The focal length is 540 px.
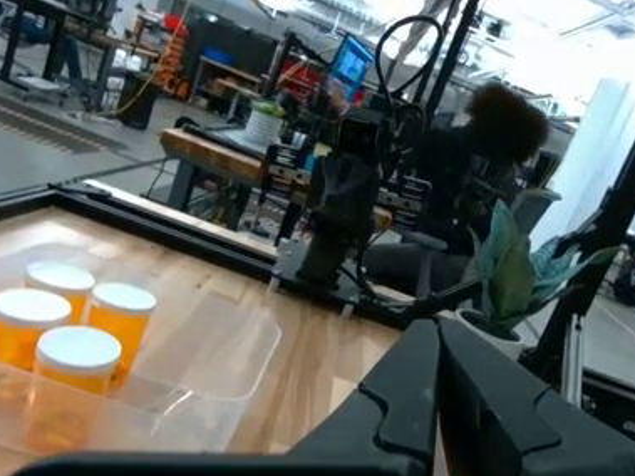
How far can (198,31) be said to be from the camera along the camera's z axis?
5.092 meters

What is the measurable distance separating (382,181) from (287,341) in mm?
205

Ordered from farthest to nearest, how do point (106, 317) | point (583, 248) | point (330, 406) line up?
point (583, 248) > point (330, 406) > point (106, 317)

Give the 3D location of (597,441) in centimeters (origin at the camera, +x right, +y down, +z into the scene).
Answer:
(3.1, 2.3, 5.6)

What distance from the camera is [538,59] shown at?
187.02 inches

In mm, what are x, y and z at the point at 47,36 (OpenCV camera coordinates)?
(-2456, -1860, 5425)

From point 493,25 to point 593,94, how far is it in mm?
1096

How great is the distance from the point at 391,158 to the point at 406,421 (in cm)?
54.0

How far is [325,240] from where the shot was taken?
74.8cm

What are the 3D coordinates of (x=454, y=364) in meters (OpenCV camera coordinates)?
(0.022, 0.020, 0.084)

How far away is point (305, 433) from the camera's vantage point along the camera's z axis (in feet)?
1.464

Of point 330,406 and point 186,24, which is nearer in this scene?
point 330,406

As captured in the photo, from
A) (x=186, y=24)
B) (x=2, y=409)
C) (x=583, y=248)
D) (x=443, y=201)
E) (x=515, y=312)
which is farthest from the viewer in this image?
(x=186, y=24)

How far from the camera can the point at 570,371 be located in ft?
2.301

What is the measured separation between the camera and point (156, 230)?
76.5 cm

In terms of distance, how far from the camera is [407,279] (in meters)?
0.765

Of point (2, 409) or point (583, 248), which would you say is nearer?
point (2, 409)

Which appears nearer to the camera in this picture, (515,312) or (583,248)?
(515,312)

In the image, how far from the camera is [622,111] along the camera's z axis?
4283 millimetres

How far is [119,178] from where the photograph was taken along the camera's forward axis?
158.00 inches

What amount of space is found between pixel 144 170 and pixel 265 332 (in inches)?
162.52

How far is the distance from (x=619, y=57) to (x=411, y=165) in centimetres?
487.9

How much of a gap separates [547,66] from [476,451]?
5.365 metres
